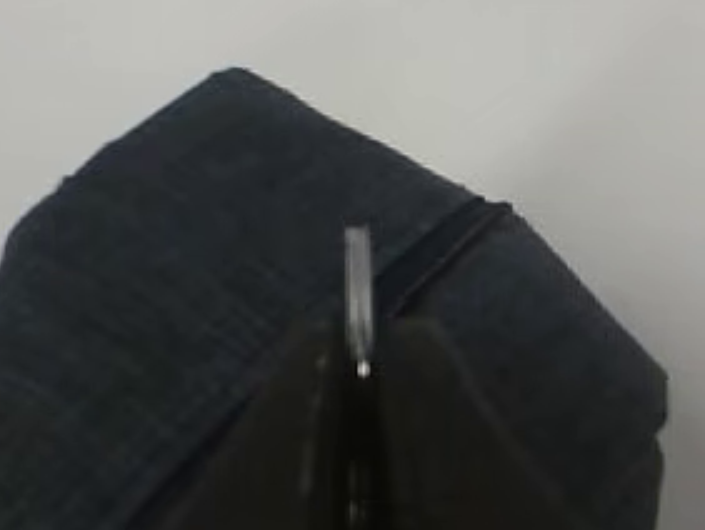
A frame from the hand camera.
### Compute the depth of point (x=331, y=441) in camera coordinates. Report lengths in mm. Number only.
95

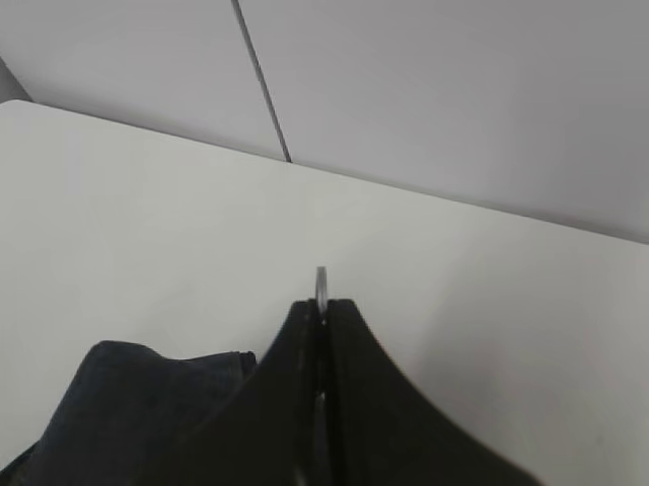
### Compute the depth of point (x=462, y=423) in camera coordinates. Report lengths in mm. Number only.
282

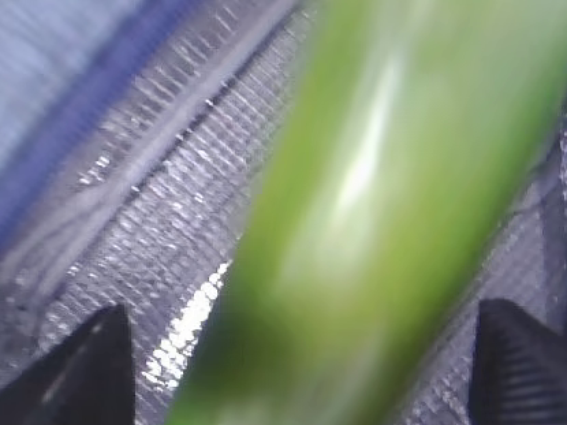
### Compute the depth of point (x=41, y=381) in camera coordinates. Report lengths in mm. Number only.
91

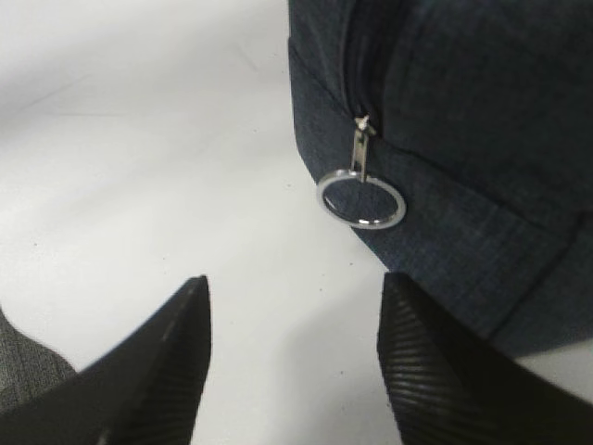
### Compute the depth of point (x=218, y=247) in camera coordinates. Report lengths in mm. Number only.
212

